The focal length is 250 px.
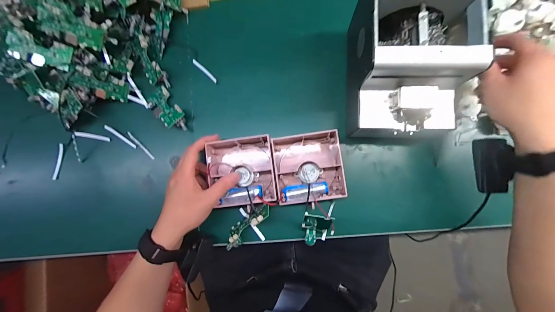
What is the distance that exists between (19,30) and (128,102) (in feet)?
0.551

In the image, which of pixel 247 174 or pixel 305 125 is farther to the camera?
pixel 305 125

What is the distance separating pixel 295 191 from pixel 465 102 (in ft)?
0.936

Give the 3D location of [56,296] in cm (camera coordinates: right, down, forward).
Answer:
(-81.6, 52.1, 91.9)

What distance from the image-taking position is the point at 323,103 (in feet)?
2.023

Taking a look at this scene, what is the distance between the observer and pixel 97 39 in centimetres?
38.7

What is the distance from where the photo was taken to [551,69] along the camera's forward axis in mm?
254

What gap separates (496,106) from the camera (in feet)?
0.940

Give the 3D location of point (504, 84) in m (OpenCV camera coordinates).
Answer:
(0.254, -0.080, 0.278)

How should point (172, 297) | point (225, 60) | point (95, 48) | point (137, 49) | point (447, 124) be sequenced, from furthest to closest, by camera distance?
point (172, 297), point (225, 60), point (137, 49), point (95, 48), point (447, 124)

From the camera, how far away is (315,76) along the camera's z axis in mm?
595

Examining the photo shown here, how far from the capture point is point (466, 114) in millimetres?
372

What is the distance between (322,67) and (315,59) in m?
0.027

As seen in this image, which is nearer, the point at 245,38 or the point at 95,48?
the point at 95,48

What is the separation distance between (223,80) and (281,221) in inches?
11.73

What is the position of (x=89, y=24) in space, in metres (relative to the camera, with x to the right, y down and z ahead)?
(-0.283, -0.197, 0.373)

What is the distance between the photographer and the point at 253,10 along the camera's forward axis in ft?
1.623

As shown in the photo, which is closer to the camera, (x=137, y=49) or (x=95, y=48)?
(x=95, y=48)

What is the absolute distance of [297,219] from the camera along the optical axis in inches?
15.59

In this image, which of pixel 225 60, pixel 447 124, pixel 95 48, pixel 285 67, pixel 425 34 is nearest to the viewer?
pixel 425 34

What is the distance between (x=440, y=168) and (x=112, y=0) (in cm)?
59.9

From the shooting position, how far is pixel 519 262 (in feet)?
0.933

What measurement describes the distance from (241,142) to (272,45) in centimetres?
25.9
